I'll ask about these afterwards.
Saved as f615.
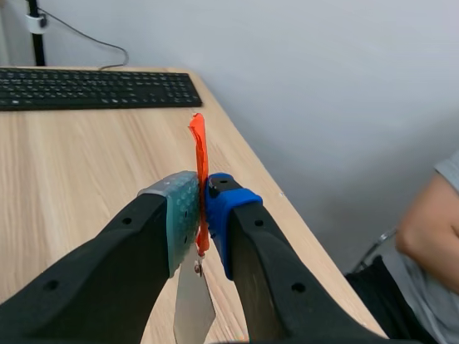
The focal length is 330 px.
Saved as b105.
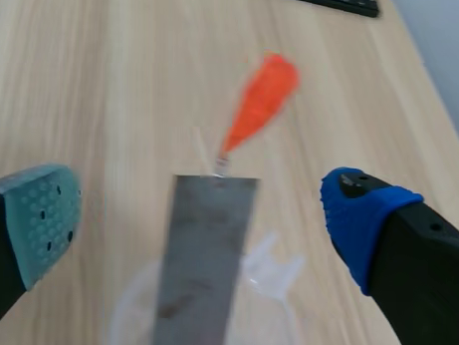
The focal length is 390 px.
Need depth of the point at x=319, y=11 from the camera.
Approximately 49 cm.
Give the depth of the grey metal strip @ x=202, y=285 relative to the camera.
Approximately 20 cm.
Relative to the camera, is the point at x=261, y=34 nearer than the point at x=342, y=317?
No.
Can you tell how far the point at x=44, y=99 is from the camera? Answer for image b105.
Approximately 32 cm.
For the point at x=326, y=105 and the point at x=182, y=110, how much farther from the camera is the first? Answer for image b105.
Approximately 6 cm.
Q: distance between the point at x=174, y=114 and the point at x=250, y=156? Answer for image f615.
Approximately 18 cm.
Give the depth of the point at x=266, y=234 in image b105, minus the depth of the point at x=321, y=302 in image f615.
25 cm.
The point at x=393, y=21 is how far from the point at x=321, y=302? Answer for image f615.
Approximately 75 cm.
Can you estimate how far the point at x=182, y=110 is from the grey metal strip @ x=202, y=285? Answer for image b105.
Approximately 19 cm.
